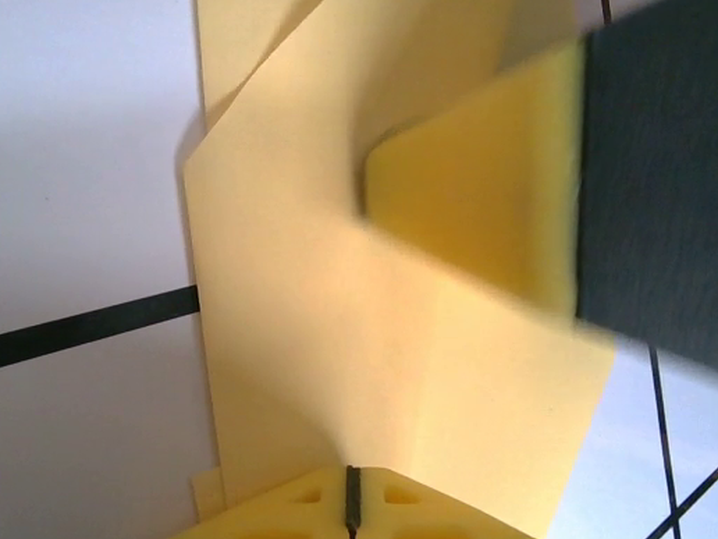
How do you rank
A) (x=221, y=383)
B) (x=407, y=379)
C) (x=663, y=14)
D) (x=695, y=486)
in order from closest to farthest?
(x=663, y=14), (x=221, y=383), (x=407, y=379), (x=695, y=486)

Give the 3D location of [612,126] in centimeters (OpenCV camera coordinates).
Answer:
(3.0, -1.7, 6.6)

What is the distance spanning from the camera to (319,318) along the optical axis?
3.67 inches

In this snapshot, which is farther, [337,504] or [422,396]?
[422,396]

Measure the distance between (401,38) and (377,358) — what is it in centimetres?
6.0

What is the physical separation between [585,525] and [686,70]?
0.116m

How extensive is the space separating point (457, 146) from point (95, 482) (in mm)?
68

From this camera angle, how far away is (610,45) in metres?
0.065

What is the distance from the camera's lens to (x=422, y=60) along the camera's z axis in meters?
0.109

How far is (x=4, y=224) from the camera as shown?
0.221ft

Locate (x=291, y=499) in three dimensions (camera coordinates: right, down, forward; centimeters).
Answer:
(-1.0, 3.3, 7.7)

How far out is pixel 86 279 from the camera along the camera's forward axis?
0.239ft

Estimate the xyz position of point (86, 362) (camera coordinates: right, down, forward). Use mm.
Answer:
(-37, 13, 72)

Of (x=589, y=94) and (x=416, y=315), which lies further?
(x=416, y=315)

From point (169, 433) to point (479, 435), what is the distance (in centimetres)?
6.6

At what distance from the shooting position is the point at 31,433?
2.67 inches

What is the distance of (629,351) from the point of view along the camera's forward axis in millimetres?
150

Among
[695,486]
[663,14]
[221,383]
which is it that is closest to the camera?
[663,14]

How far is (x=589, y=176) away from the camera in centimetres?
6.8

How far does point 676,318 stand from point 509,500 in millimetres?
70

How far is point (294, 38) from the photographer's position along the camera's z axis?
92 mm

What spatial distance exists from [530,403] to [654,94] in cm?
8.0
